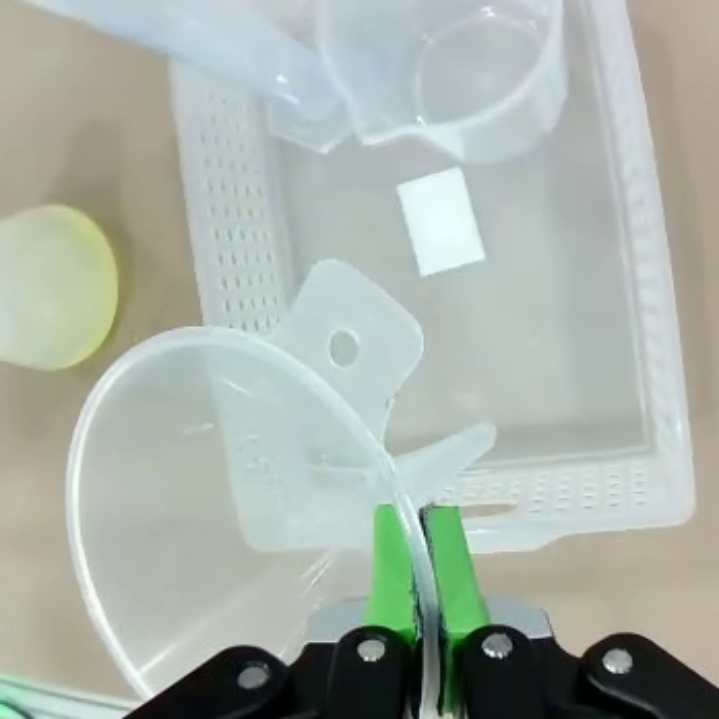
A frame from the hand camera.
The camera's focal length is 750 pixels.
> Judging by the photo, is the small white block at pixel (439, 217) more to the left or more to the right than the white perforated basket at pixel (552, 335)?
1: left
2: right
1
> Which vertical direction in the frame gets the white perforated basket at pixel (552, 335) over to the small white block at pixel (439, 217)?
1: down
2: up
2
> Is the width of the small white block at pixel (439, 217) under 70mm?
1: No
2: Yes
2
